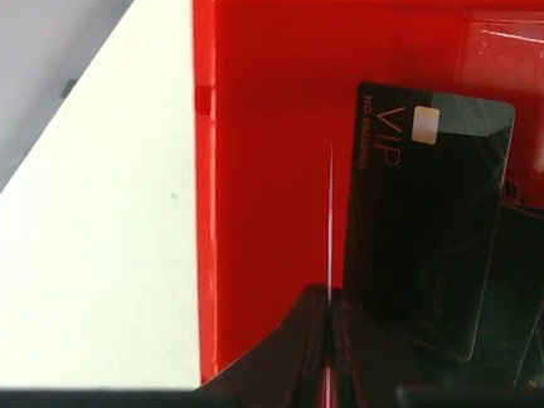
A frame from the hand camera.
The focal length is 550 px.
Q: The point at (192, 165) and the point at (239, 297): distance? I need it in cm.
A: It comes to 12.3 centimeters.
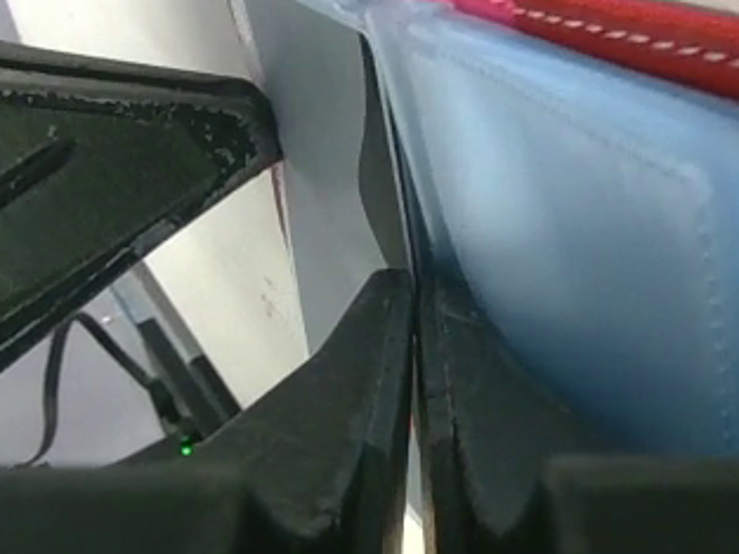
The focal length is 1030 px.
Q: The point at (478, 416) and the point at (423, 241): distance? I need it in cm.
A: It comes to 5.0 centimeters.
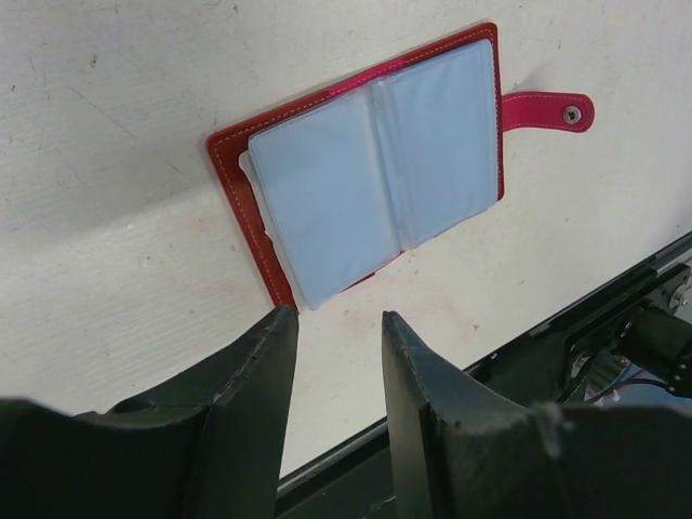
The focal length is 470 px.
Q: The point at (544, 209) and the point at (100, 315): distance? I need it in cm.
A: It comes to 28.7 centimeters.
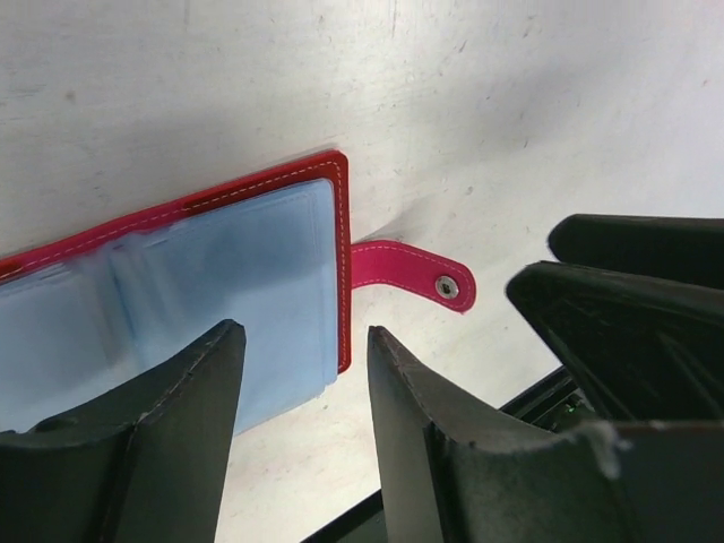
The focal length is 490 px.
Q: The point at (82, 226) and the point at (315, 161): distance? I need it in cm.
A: It comes to 7.4 centimeters.
